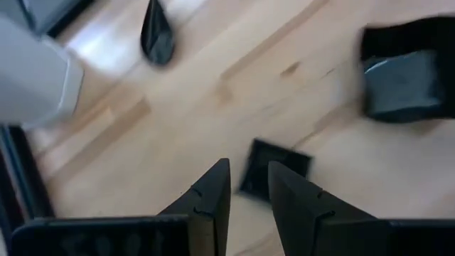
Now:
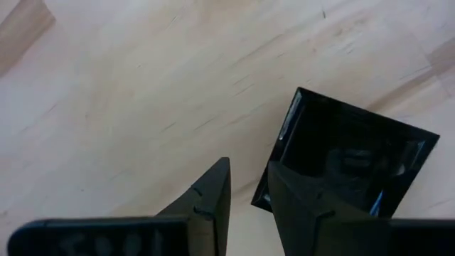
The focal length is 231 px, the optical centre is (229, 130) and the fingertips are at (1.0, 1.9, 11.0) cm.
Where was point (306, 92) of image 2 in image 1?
[256, 141]
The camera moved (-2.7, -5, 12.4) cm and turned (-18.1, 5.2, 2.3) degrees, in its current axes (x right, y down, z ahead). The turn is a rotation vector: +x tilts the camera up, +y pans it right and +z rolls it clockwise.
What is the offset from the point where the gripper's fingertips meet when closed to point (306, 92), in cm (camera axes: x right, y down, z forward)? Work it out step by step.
Same point in image 1: (256, 141)
Lens distortion: small
With the camera's turn undone = (256, 141) rotated by (18.1, -5.2, -2.3) degrees = (234, 66)
Shift in x = 234 - 306 = -72 px
Pixels from centre = 234 - 229 = 5 px
Depth = (focal length · move right - pixels from centre · move ahead) / shift = (231 · (-2.7) - 5 · 12.4) / (-72) = (-623.7 - 62) / (-72) = -685.7 / (-72) = 9.5 cm
Right of the camera = (x - centre x) · depth / focal length = (306 - 229) · 9.5 / 231 = 3.2 cm
Down from the camera = (y - centre y) · depth / focal length = (92 - 130) · 9.5 / 231 = -1.6 cm
From the fingertips = (right, down, depth) - fingertips = (3.2, -1.6, 9.5) - (1.0, 1.9, 11.0) = (2.2, -3.5, -1.5) cm
If I closed now, would that point be between the fingertips? no
